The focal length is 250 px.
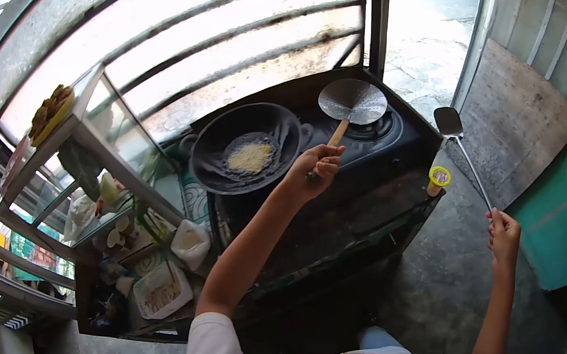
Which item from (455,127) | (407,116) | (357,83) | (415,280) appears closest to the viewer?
(455,127)

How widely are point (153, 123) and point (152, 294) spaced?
0.598 m

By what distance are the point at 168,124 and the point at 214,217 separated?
0.383m

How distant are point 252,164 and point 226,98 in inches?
10.97

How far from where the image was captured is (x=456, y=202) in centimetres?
140.6

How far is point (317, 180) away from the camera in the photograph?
0.378 meters

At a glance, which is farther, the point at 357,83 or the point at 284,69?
the point at 284,69

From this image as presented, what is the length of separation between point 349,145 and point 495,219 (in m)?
1.014

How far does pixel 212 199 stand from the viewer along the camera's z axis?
0.872 meters

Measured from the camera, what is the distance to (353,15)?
0.735 m

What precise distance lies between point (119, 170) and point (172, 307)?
1.511 feet

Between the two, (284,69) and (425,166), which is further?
(284,69)

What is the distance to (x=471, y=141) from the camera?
131.9 cm

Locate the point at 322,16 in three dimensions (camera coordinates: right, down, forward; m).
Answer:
(0.115, -0.556, 0.712)

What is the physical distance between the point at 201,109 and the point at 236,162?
262 mm

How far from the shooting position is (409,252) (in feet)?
4.336

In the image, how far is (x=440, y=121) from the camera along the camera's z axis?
1.568 feet

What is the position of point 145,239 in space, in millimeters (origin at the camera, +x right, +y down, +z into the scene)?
(-543, 230, 830)

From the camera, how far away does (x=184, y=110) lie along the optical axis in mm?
831

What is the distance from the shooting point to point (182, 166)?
1036 millimetres

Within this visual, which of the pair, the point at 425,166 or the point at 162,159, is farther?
the point at 162,159

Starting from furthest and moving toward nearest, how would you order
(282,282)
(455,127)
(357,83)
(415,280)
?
(415,280), (282,282), (357,83), (455,127)

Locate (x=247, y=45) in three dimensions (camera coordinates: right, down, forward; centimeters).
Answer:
(-12.7, -42.6, 71.8)
